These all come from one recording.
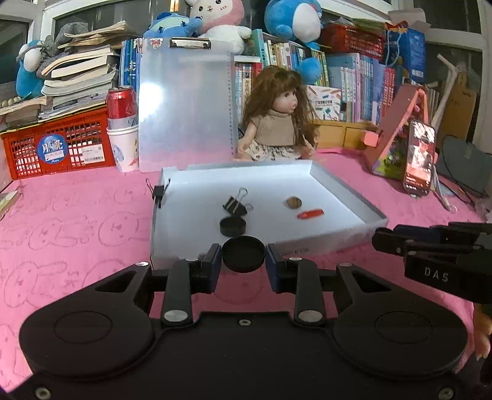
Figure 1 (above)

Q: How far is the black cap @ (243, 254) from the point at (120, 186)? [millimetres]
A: It comes to 331 mm.
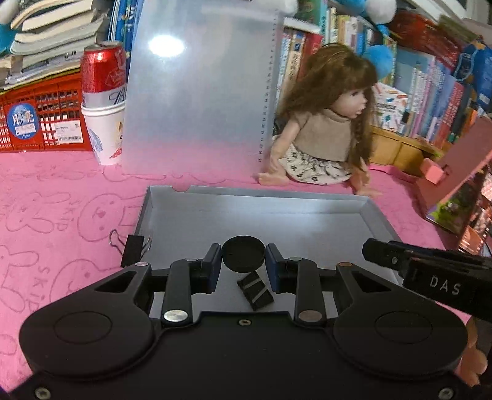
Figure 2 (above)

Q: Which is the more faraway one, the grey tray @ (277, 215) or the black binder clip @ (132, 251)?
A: The grey tray sits farther back.
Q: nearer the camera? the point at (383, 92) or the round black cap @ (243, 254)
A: The round black cap @ (243, 254) is closer.
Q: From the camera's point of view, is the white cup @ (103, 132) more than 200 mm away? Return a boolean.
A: True
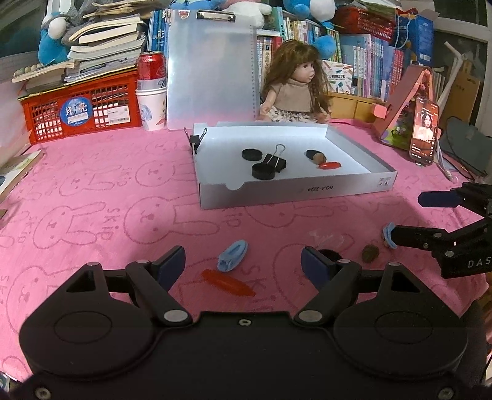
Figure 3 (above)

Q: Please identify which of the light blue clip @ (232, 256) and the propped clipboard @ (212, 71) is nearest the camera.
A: Going with the light blue clip.
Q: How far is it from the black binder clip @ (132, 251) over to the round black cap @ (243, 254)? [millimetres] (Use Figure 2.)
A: Straight line: 92 mm.
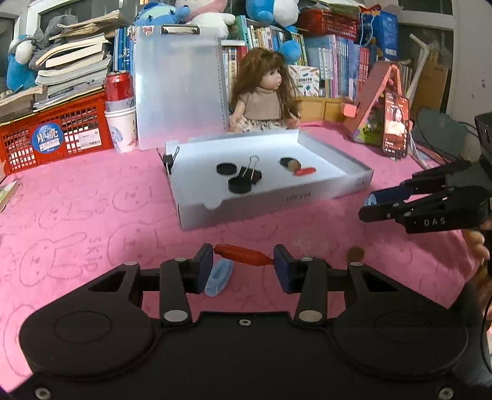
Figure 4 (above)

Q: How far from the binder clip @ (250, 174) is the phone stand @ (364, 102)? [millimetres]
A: Estimated: 428 mm.
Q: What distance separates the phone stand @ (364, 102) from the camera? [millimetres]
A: Depth: 528 mm.
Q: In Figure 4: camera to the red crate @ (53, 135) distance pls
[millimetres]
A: 409 mm or so.
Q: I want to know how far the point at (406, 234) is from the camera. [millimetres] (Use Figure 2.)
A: It's 304 mm away.
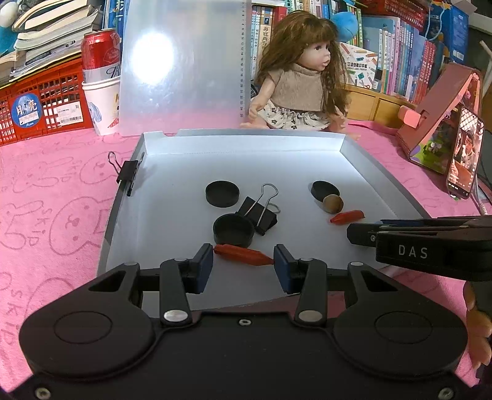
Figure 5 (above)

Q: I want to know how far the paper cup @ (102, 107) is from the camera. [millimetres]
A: Close to 300 mm.
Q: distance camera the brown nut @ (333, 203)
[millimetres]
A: The depth is 219 mm.
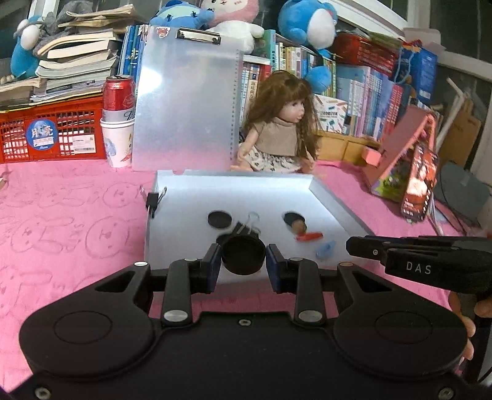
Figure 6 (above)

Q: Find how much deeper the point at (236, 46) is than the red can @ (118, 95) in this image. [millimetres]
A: 104 mm farther.
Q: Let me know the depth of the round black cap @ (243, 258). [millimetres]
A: About 164 mm.
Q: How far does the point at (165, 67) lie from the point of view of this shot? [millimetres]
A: It's 402 mm away.
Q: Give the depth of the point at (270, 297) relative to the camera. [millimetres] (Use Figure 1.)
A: About 206 mm from the camera.
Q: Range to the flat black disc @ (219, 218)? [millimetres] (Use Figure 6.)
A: Close to 313 mm.
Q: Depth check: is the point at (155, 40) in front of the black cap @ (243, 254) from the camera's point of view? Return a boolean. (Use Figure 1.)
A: False
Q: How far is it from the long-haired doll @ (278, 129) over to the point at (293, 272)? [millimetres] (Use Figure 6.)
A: It's about 418 mm.
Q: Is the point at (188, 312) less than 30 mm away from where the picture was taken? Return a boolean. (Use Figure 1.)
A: False
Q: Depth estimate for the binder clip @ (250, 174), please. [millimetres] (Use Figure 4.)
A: Roughly 341 mm.
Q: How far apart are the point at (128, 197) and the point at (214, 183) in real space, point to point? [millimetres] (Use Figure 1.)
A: Estimated: 153 mm.
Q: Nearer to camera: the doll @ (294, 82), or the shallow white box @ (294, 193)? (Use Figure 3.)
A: The shallow white box, by the look of it.
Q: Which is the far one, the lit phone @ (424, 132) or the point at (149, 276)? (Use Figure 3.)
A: The lit phone @ (424, 132) is the farther one.
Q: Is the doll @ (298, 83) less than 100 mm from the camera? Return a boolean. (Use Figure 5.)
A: False
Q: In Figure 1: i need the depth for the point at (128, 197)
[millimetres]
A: Depth: 356 mm.
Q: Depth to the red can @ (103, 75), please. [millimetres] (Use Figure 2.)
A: Roughly 218 mm from the viewpoint.
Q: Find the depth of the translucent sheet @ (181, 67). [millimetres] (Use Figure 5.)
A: 326 mm or so.
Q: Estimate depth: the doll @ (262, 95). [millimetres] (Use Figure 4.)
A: Its depth is about 526 mm.
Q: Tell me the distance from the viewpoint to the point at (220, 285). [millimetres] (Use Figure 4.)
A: 180 mm or so.
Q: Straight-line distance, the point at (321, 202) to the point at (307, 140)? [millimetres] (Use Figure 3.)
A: Roughly 220 mm.
